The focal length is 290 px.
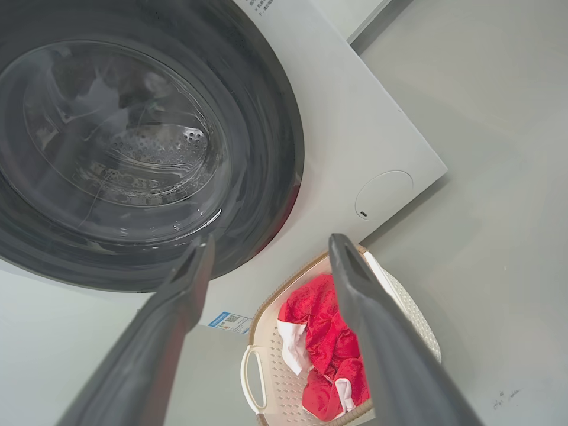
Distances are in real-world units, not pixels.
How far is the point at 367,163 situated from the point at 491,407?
1.255ft

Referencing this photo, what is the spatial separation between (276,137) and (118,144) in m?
0.240

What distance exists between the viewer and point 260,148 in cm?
41.6

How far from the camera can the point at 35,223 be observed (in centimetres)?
42.0

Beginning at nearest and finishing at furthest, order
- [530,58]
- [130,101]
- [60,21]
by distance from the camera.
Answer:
1. [60,21]
2. [130,101]
3. [530,58]

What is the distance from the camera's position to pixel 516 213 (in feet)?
1.446

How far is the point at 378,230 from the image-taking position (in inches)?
24.59

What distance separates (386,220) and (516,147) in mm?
242

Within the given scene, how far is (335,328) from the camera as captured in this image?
455 mm

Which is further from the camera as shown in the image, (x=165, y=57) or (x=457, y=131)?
(x=457, y=131)

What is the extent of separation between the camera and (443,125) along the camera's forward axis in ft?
2.067

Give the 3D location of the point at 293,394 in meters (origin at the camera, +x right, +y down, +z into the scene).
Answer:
(0.018, 0.328, 0.497)

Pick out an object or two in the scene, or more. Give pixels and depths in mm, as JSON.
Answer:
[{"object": "basket", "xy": [273, 379], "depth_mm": 498}]

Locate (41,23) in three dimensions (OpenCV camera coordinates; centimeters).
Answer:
(-24.6, -19.2, 29.3)

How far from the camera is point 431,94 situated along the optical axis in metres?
0.701

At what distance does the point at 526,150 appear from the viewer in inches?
18.65

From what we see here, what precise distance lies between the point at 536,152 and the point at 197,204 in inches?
21.92

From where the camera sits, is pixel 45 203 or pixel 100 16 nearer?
pixel 100 16
